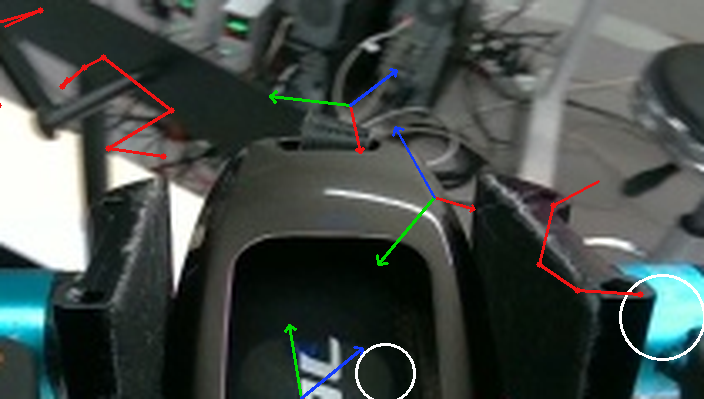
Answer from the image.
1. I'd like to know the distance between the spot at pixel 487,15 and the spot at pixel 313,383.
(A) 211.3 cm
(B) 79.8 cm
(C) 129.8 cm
A
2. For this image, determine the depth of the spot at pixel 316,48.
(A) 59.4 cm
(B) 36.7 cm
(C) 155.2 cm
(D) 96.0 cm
C
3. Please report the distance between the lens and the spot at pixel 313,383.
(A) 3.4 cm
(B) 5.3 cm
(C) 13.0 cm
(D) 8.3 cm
D
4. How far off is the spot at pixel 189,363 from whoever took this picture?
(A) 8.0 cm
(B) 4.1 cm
A
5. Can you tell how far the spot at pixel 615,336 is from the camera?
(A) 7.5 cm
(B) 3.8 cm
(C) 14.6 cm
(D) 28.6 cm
A
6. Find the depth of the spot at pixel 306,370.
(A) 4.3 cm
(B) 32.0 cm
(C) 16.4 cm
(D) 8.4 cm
D
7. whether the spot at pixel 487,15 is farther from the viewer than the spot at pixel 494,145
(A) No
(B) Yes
B
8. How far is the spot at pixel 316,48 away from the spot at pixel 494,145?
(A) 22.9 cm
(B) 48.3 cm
B
